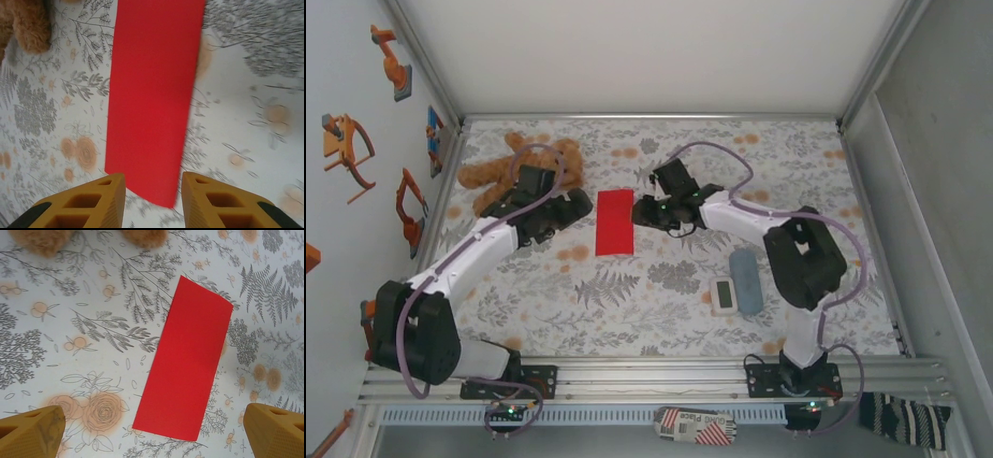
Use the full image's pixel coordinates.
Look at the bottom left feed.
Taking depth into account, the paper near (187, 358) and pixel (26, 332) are 18 cm apart.
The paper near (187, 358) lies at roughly 24 cm from the camera.
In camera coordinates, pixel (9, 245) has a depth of 16 cm.
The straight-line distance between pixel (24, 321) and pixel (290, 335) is 41 cm.
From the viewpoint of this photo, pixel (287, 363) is 34 cm away.
